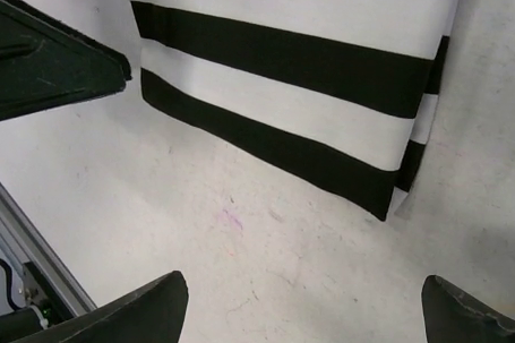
<question>how far do I still have to push forward to be even with the striped cloth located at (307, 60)
[metres] Just the number.</question>
<answer>0.099</answer>
